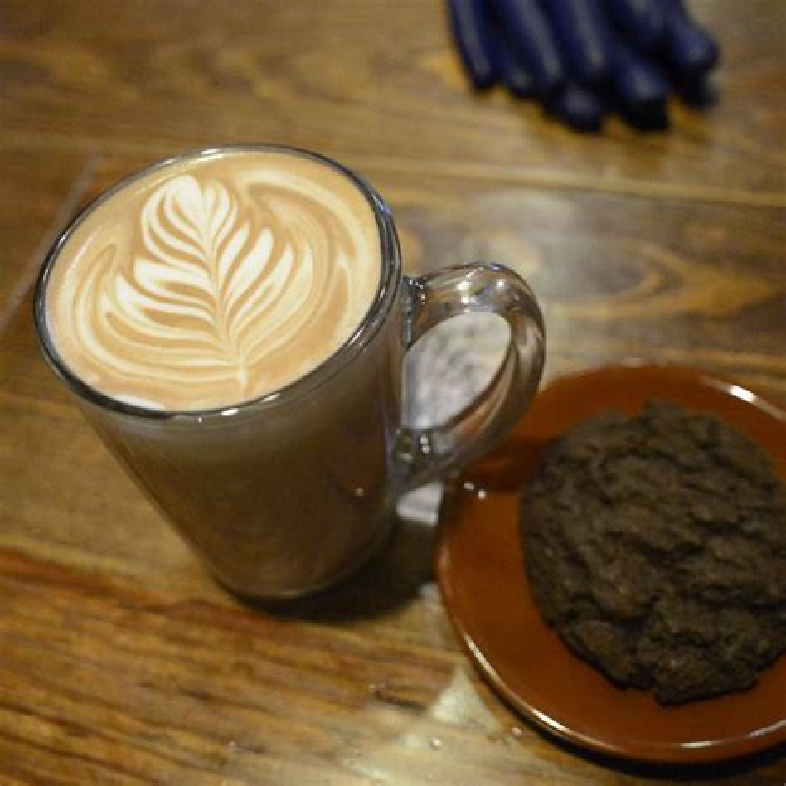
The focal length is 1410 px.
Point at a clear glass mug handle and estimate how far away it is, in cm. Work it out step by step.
Location: (506, 382)
Edge pixels: (448, 473), (493, 264)
Size in the image = sqrt((493 - 448)^2 + (473 - 264)^2) = 214 px
Physical size ≈ 5.7 cm
Depth = focal length * physical size / size in the image = 1410 * 5.7 / 214 = 37.6 cm
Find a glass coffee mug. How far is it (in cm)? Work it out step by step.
Location: (314, 430)
Edge pixels: (150, 494), (543, 325)
Size in the image = sqrt((543 - 150)^2 + (494 - 325)^2) = 428 px
Physical size ≈ 10.8 cm
Depth = focal length * physical size / size in the image = 1410 * 10.8 / 428 = 35.6 cm
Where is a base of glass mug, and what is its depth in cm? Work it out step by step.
Location: (322, 582)
Edge pixels: (239, 599), (395, 528)
Size in the image = sqrt((395 - 239)^2 + (599 - 528)^2) = 171 px
Physical size ≈ 5.0 cm
Depth = focal length * physical size / size in the image = 1410 * 5.0 / 171 = 41.2 cm
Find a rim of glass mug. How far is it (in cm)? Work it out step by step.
Location: (266, 398)
Edge pixels: (37, 332), (398, 266)
Size in the image = sqrt((398 - 37)^2 + (332 - 266)^2) = 367 px
Physical size ≈ 8.7 cm
Depth = focal length * physical size / size in the image = 1410 * 8.7 / 367 = 33.4 cm
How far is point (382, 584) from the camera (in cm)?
40.2
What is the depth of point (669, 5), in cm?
51.8
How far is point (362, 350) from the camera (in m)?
0.33
